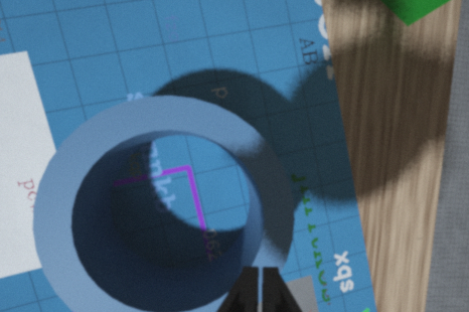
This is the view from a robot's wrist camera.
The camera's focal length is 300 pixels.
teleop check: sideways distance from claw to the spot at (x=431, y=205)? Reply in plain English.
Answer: The left/right displacement of the spot at (x=431, y=205) relative to the tool tip is 11.1 centimeters to the right.
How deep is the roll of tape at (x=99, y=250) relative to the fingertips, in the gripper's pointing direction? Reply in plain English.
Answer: Projected onto the approach axis, the distance from the fingertips to the roll of tape at (x=99, y=250) comes to 3.6 centimeters.
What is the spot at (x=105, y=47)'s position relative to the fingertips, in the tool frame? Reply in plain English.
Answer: In gripper coordinates, the offset from the fingertips to the spot at (x=105, y=47) is 8.2 centimeters to the left, 7.2 centimeters up and 9.1 centimeters forward.
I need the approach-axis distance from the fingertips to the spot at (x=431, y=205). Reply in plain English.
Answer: The remaining forward travel before the fingers are even with the spot at (x=431, y=205) is 10.2 centimeters.
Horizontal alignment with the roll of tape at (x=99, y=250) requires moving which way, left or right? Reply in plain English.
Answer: To reach the roll of tape at (x=99, y=250), the hand has to go left.
